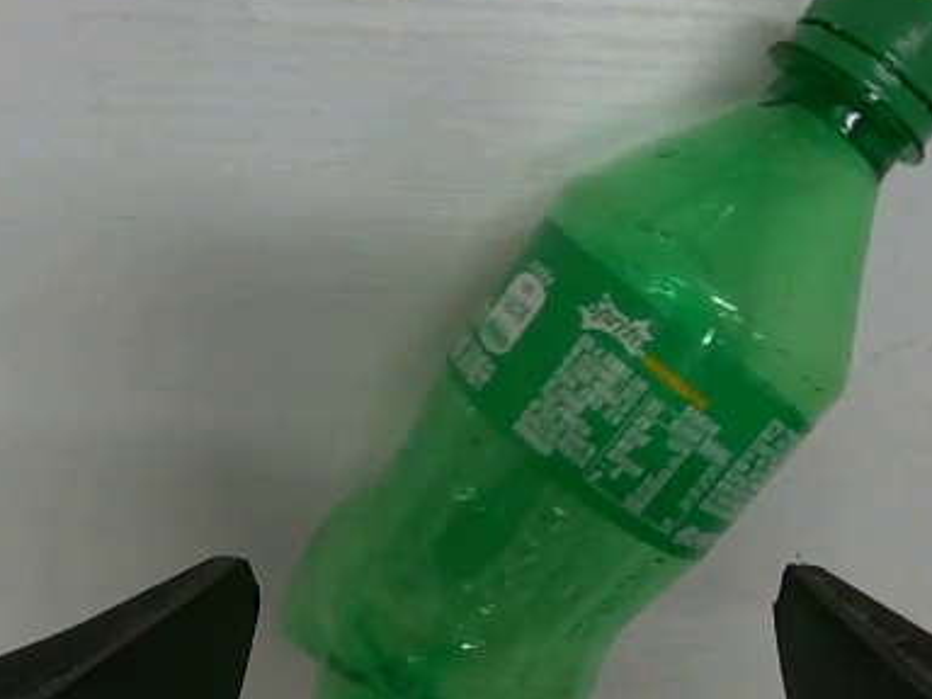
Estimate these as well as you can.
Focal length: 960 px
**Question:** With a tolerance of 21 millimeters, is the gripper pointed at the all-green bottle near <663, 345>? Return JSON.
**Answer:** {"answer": false}

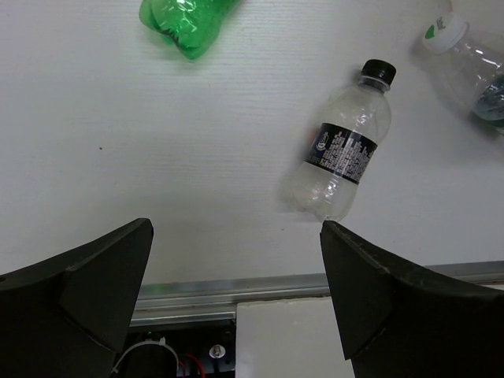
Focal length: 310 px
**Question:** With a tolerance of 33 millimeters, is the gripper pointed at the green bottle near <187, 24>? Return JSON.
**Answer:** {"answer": false}

